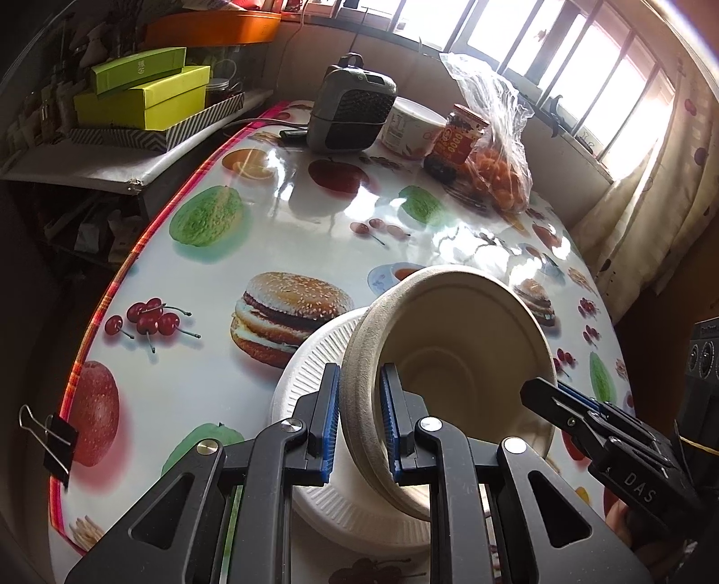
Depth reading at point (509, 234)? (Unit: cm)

Roughly 40.1 cm.

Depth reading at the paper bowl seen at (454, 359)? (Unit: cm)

Roughly 16.8 cm.

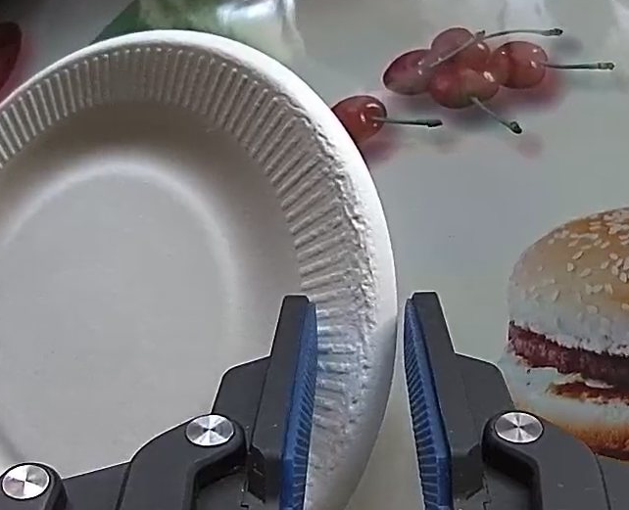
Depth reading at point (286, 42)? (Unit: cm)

Roughly 19.2 cm.

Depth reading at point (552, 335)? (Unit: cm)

Roughly 13.1 cm.

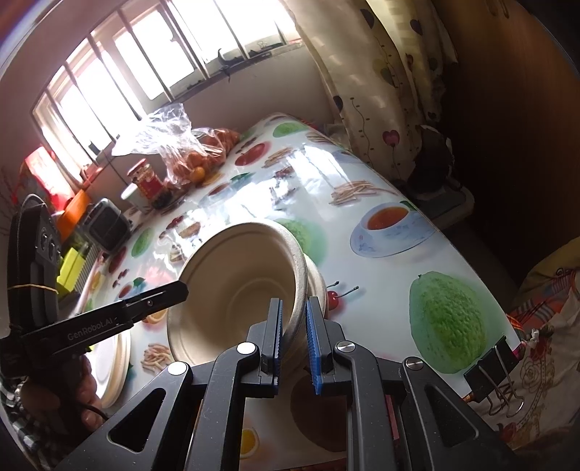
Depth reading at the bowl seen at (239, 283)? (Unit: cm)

Roughly 19.6 cm.

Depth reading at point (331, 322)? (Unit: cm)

Roughly 9.7 cm.

